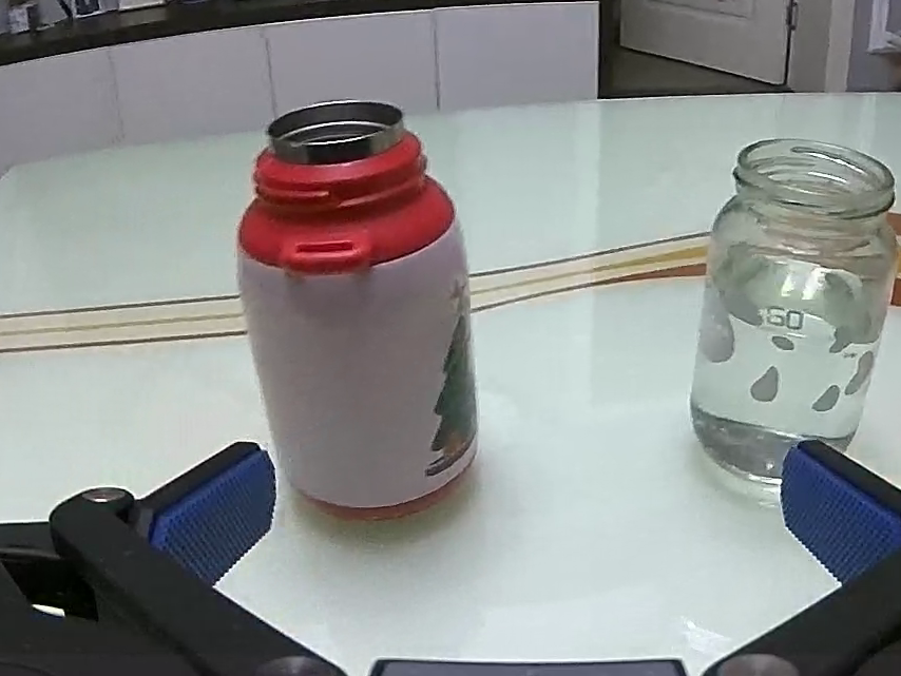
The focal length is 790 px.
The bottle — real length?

13.8 cm

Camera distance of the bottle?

22.3 cm

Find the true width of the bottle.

7.1 cm

